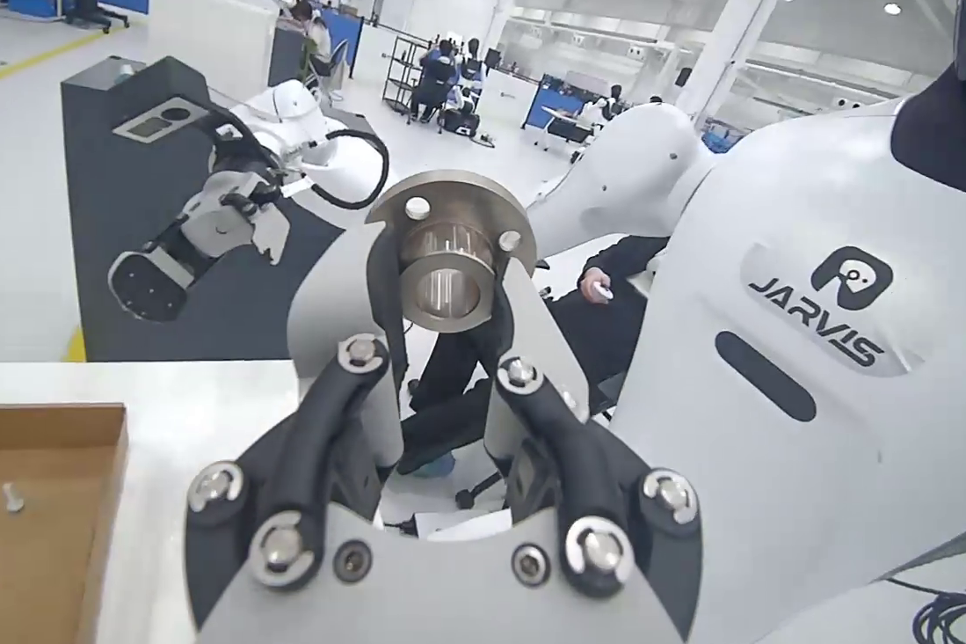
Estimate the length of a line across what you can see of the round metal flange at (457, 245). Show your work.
Physical size ≈ 5.2 cm
Edge pixels: (429, 172), (486, 322)
Size in pixels = √((486 − 429)² + (322 − 172)²) = 160 px
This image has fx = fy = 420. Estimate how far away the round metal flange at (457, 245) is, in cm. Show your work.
Distance = focal length × physical size ÷ size in pixels = 420 × 5.2 ÷ 160 = 13.7 cm
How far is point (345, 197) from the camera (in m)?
0.391
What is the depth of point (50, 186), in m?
2.077
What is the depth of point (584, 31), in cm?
655.9
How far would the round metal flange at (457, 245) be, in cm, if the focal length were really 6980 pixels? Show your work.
Distance = focal length × physical size ÷ size in pixels = 6980 × 5.2 ÷ 160 = 226.8 cm
